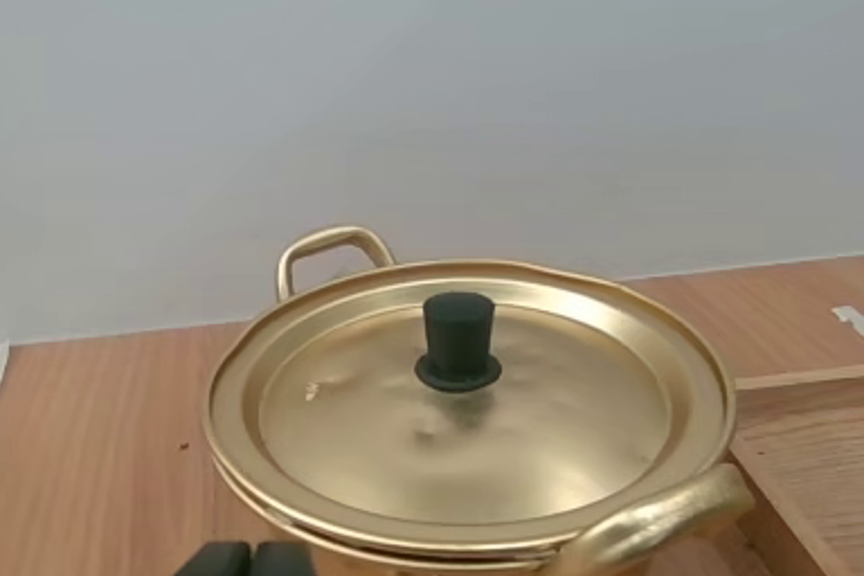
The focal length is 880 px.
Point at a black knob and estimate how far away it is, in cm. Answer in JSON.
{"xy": [460, 365], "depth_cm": 27.9}
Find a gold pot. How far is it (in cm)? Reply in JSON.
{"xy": [484, 433], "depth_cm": 26.3}
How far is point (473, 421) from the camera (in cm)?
26.6
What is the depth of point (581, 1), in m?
0.429
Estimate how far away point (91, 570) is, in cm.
33.2
